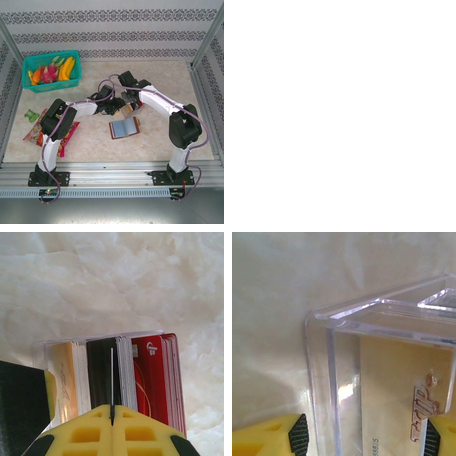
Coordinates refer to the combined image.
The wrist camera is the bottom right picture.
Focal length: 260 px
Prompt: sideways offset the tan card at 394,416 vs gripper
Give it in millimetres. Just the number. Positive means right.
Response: 12

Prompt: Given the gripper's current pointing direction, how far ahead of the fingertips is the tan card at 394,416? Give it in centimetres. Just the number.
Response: 1.0

